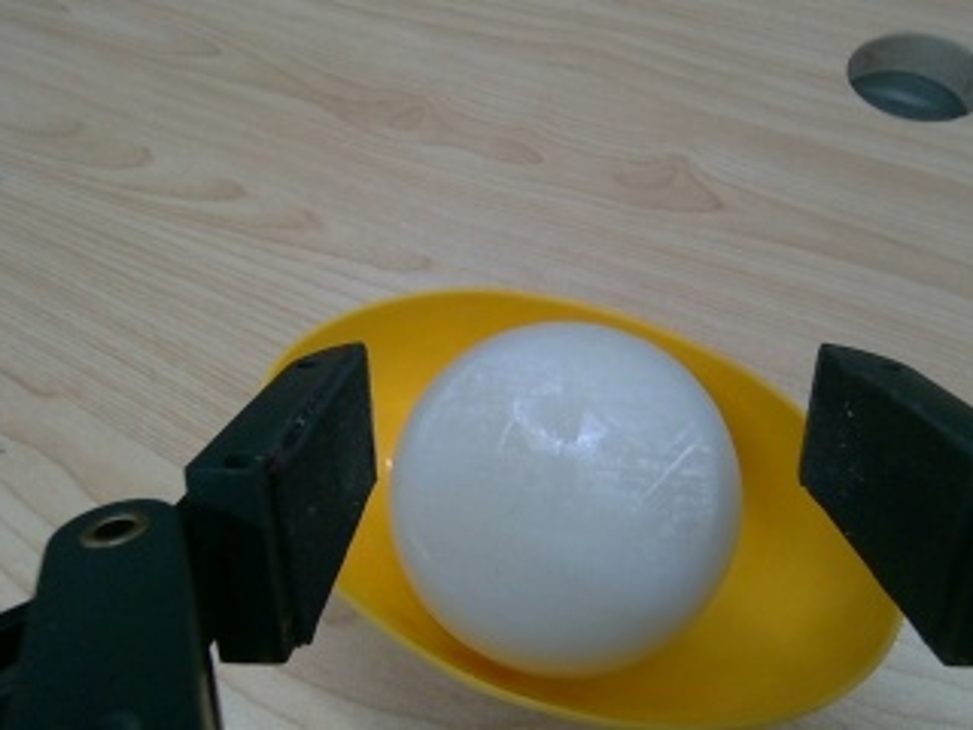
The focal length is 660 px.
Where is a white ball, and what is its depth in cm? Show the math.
Location: (570, 476)
Opposite edges: (567, 323), (567, 673)
Apparent size = 673 - 323 = 350 px
Real size: about 6.3 cm
Depth = focal length * real size / apparent size = 660 * 6.3 / 350 = 11.9 cm
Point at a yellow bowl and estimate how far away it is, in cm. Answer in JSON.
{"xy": [789, 637], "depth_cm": 11.8}
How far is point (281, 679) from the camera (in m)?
0.163
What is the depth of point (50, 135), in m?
0.275
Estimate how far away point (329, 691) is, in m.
0.161
